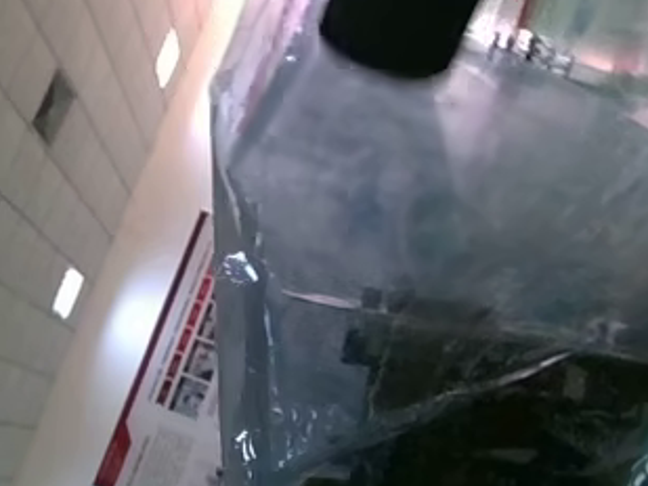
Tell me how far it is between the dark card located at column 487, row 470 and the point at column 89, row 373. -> They're about 653.0 centimetres apart.
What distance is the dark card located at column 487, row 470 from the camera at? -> It's about 16.8 centimetres away.
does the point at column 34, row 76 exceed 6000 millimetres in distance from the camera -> Nope.
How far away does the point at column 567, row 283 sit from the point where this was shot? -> It's about 17.2 centimetres away.
